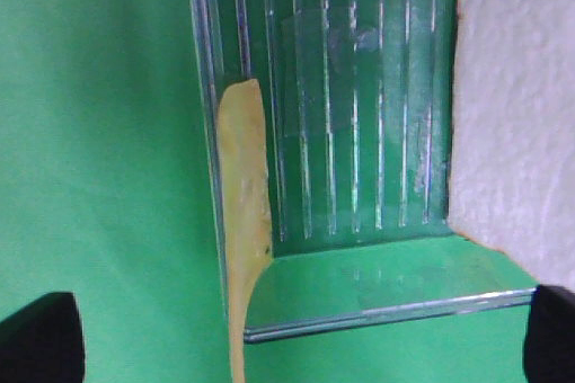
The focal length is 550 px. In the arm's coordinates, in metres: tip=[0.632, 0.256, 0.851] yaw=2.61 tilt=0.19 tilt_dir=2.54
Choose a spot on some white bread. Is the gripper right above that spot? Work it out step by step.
White bread: at (557, 184)
Where the gripper would land: (253, 174)
Gap right in the picture: about 0.095 m
Gap up in the picture: about 0.008 m
Picture right, in the arm's axes = (cos(yaw), sin(yaw)) = (cos(2.61), sin(2.61)) = (-0.862, 0.507)
Picture up, in the arm's axes = (-sin(yaw), cos(yaw)) = (-0.507, -0.862)
Move = gap right * picture right + gap up * picture up = 0.095 * (-0.862, 0.507) + 0.008 * (-0.507, -0.862) = (-0.086, 0.041) m
Goal = tip + move = (0.632, 0.256) + (-0.086, 0.041) = (0.546, 0.297) m
Distance to move = sqrt((-0.086)^2 + 0.041^2) = 0.095 m
Lined up (within 0.02 m)? 0.095 >= 0.02, so no
